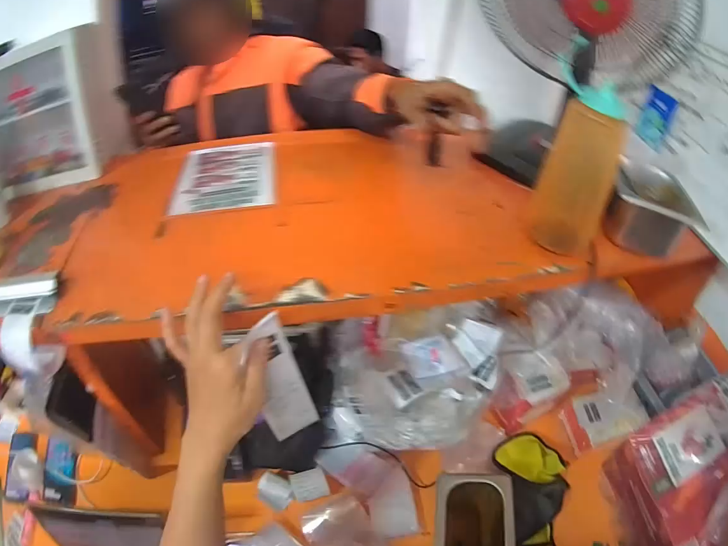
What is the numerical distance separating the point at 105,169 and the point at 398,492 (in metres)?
0.77

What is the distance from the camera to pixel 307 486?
1.867 feet

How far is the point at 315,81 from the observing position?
28.09 inches

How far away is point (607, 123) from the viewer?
13.93 inches

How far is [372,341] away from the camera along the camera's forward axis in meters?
0.57

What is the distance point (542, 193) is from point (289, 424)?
0.42 meters

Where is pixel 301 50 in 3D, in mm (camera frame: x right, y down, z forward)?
(-135, -475, 733)

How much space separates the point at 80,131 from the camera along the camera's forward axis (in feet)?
1.67

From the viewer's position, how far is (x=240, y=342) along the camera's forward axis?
1.065 feet

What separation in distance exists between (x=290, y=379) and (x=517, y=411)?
1.475 ft

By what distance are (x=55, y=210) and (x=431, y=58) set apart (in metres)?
0.72

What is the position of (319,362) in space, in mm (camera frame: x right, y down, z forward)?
(-76, 154, 660)

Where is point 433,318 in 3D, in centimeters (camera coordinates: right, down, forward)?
(10.5, 6.9, 58.9)

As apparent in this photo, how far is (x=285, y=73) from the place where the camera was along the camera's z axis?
2.497ft

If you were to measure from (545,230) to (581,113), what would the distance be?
0.548 ft

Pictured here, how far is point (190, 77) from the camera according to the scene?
0.78 metres

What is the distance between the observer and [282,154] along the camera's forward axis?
623mm

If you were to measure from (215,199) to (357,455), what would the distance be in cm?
47.1
